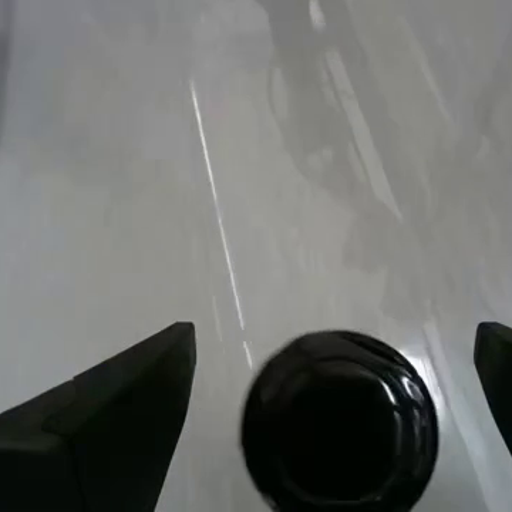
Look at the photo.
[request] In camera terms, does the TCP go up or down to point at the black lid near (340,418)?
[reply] Down
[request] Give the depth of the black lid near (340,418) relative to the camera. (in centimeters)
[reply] 10.0 centimetres
